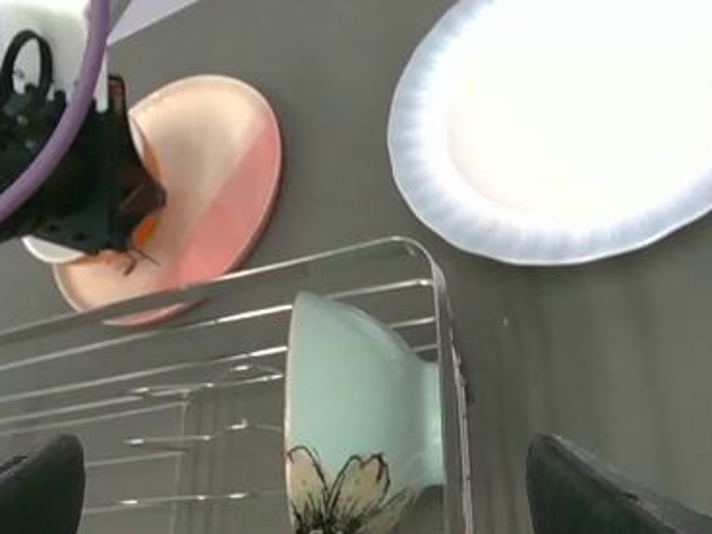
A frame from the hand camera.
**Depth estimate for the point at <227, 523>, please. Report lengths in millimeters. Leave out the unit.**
429

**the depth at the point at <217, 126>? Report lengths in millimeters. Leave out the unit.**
580

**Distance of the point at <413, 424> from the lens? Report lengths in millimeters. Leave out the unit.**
304

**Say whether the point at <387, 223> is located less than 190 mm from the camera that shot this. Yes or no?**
No.

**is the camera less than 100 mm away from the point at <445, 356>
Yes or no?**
No.

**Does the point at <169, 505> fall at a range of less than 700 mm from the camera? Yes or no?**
Yes.

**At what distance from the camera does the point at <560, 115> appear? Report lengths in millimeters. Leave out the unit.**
438

